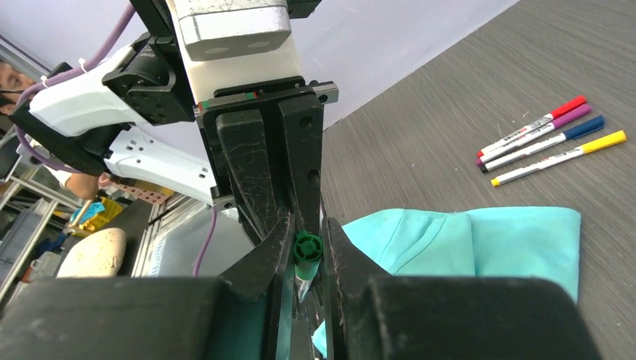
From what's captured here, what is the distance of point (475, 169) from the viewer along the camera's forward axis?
44.0cm

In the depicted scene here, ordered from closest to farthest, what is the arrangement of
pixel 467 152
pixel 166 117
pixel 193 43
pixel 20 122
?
pixel 193 43 < pixel 166 117 < pixel 20 122 < pixel 467 152

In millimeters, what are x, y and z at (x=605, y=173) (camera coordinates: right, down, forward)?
(314, -11, 345)

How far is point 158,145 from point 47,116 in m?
0.123

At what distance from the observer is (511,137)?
421mm

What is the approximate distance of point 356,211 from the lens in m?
0.523

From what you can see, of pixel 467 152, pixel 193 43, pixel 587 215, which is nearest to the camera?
pixel 193 43

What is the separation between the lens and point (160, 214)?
914 mm

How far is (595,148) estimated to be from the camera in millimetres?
360

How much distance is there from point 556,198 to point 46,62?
32.95 inches

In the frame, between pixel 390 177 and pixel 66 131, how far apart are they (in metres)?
0.439

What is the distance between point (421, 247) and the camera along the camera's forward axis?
0.379m

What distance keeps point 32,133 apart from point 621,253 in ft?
2.077

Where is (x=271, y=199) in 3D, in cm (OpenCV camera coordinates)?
(-2.3, 0.9, 17.8)

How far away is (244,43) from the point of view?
0.136 m

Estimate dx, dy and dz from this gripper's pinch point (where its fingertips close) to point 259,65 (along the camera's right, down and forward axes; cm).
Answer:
(-2.4, -7.8, 1.5)

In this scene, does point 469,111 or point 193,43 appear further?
point 469,111

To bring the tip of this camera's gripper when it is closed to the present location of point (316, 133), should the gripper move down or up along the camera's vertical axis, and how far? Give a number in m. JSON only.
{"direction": "up", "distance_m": 0.044}

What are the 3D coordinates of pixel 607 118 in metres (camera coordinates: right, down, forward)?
(0.342, -0.076, 0.374)

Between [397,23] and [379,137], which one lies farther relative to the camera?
[397,23]

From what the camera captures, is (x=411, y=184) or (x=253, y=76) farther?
(x=411, y=184)

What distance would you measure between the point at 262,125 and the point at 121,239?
896 mm

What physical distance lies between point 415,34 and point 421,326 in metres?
0.728

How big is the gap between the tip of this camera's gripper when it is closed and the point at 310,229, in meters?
0.038

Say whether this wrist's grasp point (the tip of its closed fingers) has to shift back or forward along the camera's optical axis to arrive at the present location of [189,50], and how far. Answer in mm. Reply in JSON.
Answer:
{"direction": "back", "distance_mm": 18}

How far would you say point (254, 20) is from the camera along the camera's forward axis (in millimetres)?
123

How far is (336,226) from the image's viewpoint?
125 millimetres
